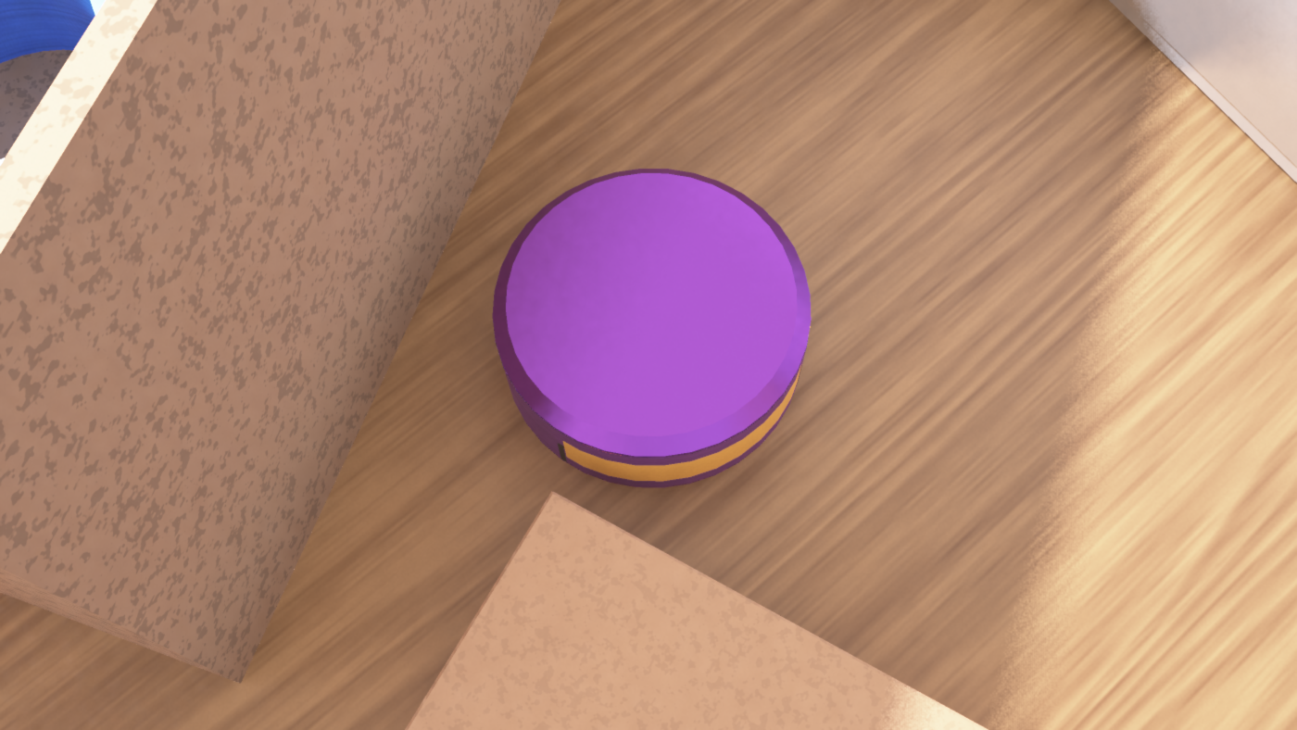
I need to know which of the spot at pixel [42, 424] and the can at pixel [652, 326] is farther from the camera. the can at pixel [652, 326]
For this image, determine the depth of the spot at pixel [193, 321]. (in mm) 248 mm
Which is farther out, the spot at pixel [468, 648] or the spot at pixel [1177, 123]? the spot at pixel [1177, 123]
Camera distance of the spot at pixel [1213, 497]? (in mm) 345 mm
